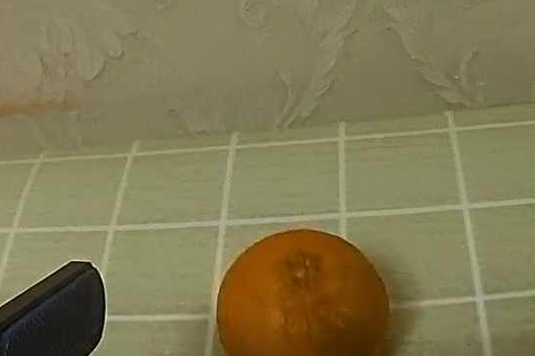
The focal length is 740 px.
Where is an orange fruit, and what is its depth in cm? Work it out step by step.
Position in the image: (303, 304)
Endpoints: (216, 315), (389, 315)
Size in pixels = 389 − 216 = 173 px
Physical size ≈ 4.0 cm
Depth = focal length × physical size ÷ size in pixels = 740 × 4.0 ÷ 173 = 17.1 cm
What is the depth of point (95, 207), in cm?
23.5
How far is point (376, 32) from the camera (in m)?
0.25
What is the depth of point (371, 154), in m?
0.24
